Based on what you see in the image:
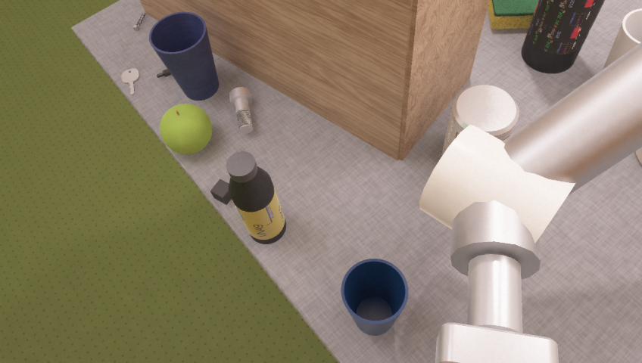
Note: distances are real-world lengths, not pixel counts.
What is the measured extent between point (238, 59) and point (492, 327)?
21.60 inches

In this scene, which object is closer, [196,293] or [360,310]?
[360,310]

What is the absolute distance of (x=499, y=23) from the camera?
772 millimetres

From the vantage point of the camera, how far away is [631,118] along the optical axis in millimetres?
407

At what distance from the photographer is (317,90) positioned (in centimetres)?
68.1

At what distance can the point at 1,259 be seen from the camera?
1.714 metres

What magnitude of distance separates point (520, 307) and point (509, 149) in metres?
0.136

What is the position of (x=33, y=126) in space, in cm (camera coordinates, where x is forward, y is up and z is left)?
(199.0, 21.4, 112.3)

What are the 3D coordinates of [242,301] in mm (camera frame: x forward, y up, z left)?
(1569, -370, 241)

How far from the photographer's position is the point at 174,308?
62.11 inches

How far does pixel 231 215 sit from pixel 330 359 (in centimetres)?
93.6

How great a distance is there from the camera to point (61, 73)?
212.0cm

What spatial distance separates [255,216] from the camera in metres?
0.570

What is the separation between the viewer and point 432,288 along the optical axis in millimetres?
593

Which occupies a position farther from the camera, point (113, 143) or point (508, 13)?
point (113, 143)

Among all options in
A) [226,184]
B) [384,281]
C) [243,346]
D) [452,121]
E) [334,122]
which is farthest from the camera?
[243,346]

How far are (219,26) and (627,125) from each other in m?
0.533

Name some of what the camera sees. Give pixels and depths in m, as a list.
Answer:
- block (221, 192): 0.657 m
- key (131, 78): 0.795 m
